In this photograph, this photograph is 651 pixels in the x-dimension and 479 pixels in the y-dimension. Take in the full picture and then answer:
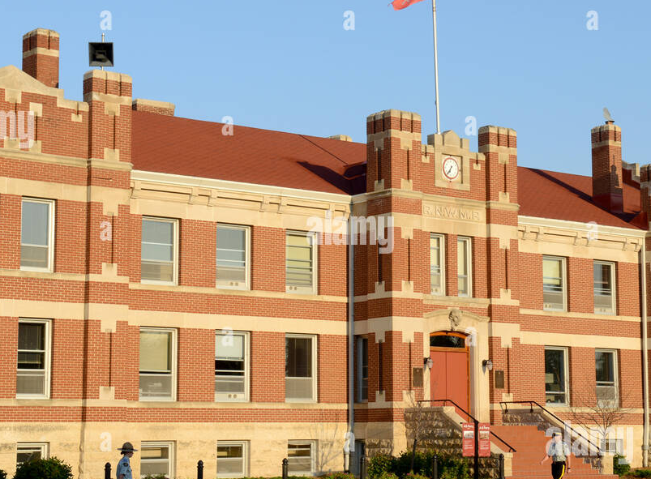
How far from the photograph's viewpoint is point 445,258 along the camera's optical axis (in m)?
39.1

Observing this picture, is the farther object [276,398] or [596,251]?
[596,251]

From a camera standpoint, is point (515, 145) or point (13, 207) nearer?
point (13, 207)

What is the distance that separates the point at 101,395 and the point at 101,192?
578 centimetres

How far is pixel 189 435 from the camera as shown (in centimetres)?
3520

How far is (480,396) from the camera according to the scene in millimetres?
38650

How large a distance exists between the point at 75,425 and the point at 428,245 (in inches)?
508

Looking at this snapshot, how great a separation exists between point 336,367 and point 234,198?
259 inches

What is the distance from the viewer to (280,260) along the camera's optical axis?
124ft

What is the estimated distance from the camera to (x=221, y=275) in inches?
1451

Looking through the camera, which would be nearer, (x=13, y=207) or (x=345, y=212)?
(x=13, y=207)

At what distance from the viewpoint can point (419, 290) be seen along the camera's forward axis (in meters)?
37.8

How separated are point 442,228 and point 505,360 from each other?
16.6ft

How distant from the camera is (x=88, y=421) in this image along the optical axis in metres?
32.5

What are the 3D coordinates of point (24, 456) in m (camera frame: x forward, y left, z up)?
(31.59, 8.17, -5.90)

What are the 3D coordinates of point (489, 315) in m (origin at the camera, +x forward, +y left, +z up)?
(39.59, -5.61, -2.61)

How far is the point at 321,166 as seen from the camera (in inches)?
1641

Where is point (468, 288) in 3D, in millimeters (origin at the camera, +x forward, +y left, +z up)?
(39655, -4916, -1694)

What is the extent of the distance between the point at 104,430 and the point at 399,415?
9.41 metres

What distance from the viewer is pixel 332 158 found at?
43.2 metres

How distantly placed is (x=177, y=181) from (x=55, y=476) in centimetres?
1148
